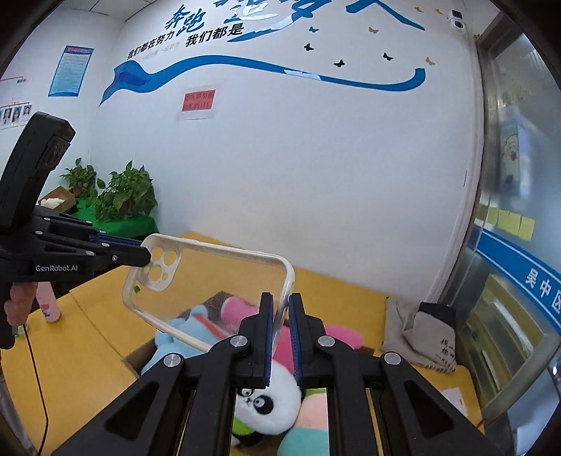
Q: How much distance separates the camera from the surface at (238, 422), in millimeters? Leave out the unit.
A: 247
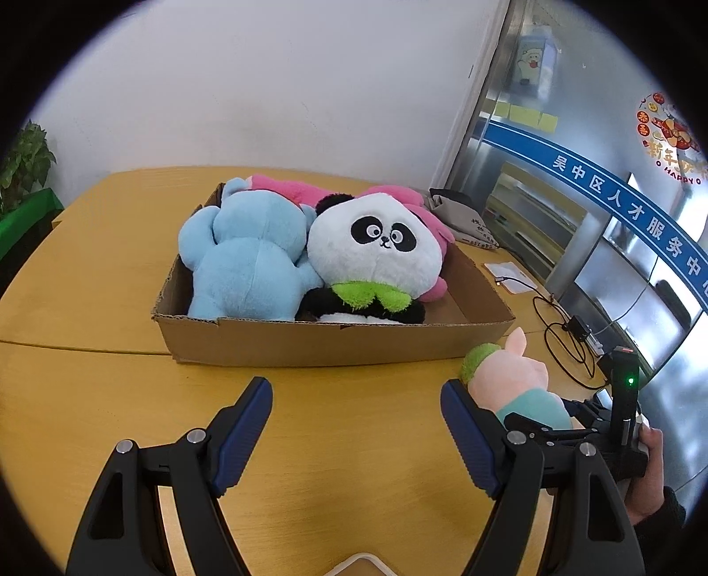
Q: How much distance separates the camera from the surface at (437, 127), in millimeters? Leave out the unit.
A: 856
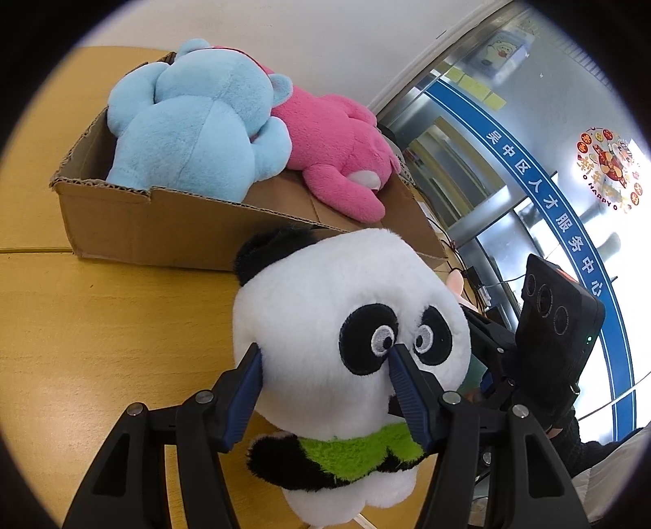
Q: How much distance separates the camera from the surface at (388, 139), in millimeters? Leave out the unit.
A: 789
